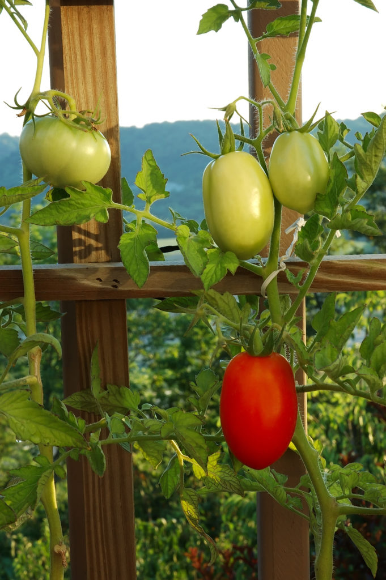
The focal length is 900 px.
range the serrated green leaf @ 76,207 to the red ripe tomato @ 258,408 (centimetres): 18.1
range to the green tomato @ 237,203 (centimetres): 56.1
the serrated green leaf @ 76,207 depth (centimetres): 60.3
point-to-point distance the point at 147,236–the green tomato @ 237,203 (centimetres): 8.7
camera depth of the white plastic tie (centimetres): 64.7
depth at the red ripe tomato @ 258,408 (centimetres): 56.6
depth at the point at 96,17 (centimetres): 72.5
